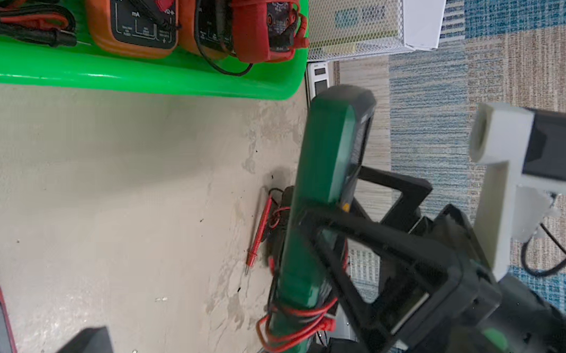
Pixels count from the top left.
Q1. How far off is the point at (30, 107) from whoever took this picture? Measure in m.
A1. around 0.244 m

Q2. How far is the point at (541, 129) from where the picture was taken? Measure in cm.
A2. around 18.7 cm

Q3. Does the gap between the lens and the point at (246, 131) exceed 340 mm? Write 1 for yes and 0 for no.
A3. 1

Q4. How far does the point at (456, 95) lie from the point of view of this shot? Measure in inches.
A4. around 26.3 in

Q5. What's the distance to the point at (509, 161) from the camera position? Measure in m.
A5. around 0.193 m

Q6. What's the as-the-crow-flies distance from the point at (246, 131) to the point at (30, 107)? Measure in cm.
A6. around 25.6 cm

